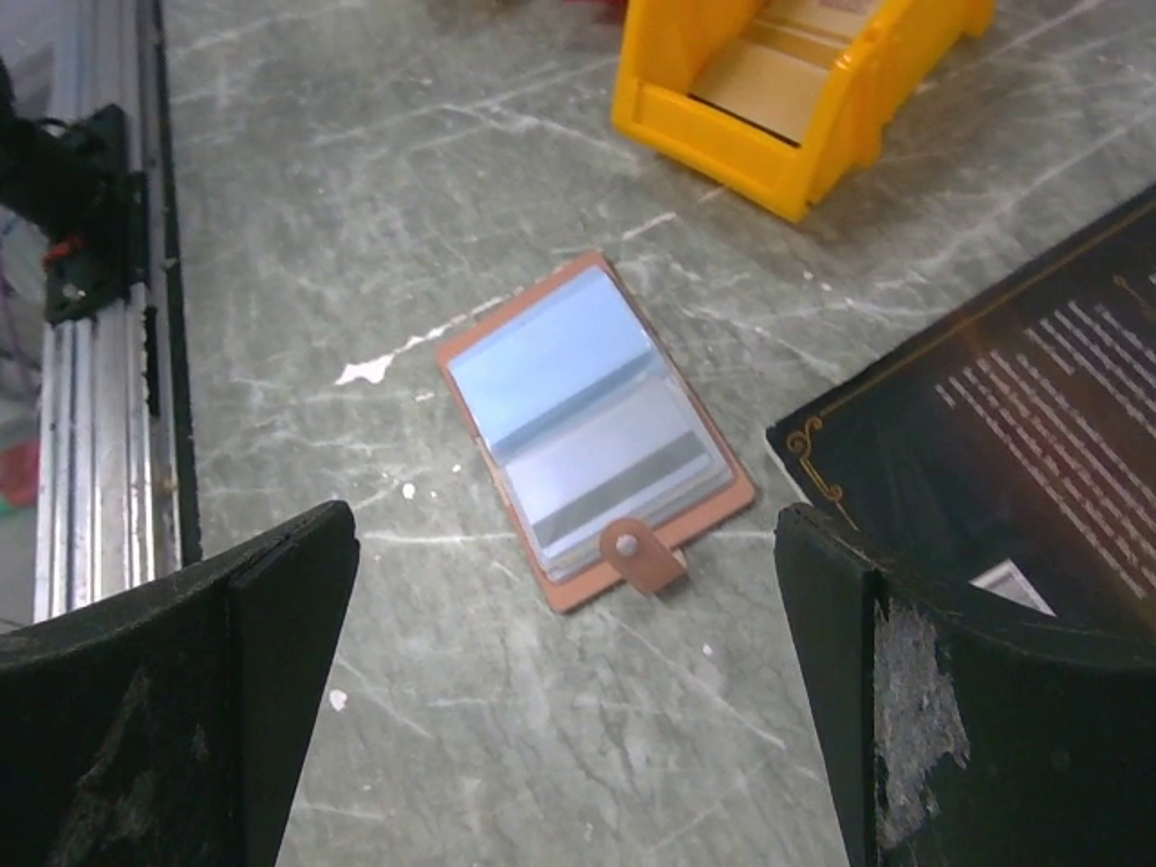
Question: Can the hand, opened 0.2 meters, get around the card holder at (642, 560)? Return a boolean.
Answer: True

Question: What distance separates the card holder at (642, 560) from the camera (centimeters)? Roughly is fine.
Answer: 29

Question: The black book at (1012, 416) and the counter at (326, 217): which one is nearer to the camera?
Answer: black book

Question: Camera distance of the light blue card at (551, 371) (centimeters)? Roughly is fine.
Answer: 35

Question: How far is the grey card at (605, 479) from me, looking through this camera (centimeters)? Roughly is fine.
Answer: 33

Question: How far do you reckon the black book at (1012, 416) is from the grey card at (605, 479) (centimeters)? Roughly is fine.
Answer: 17

